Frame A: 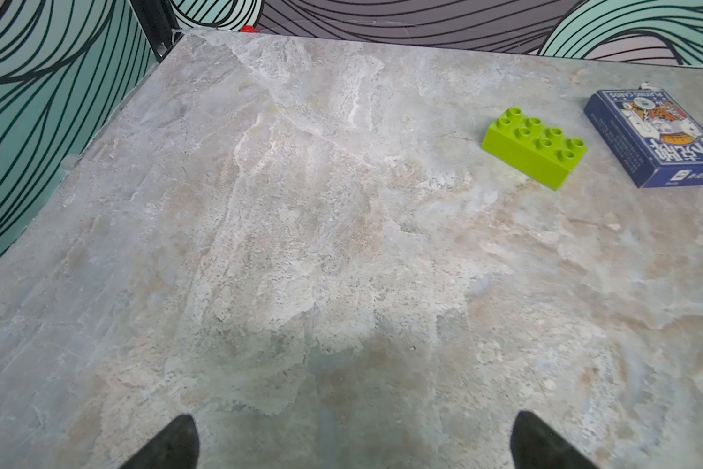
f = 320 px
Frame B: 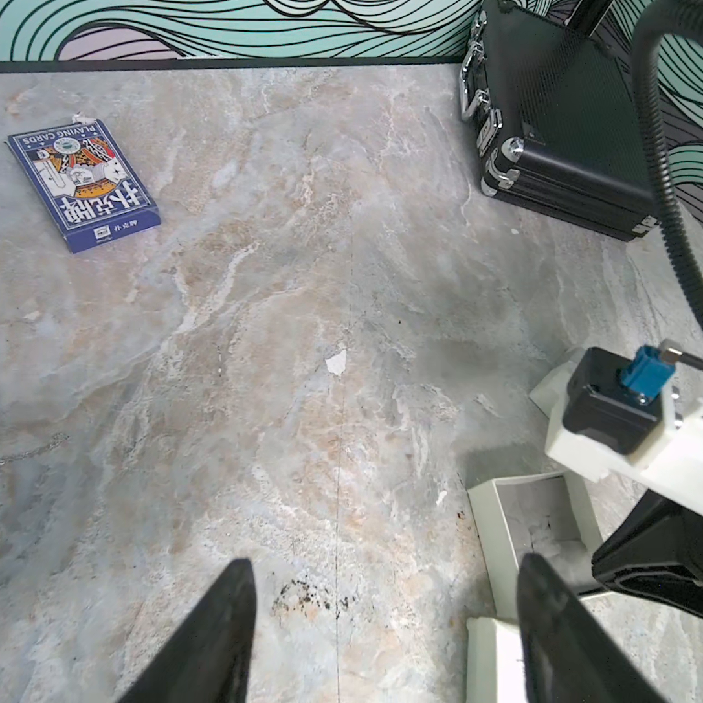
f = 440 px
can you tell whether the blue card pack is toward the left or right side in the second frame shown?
left

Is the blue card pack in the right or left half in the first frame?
right

